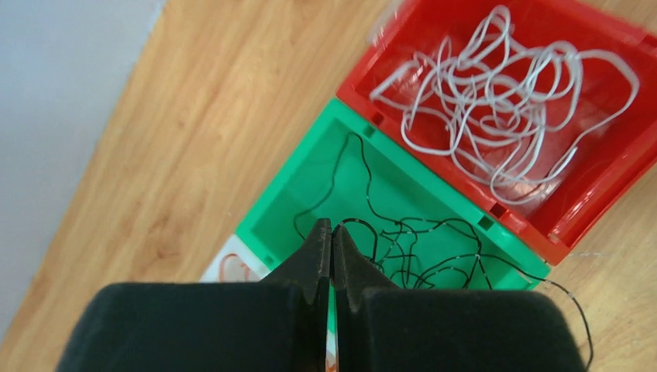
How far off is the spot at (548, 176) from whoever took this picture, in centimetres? 23.6 centimetres.
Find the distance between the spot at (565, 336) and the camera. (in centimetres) 3.2 centimetres.
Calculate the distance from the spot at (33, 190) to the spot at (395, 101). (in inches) 16.1 inches.
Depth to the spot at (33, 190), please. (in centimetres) 36.9 centimetres.
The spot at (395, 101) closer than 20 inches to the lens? Yep.
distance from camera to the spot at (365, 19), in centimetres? 29.7 centimetres.
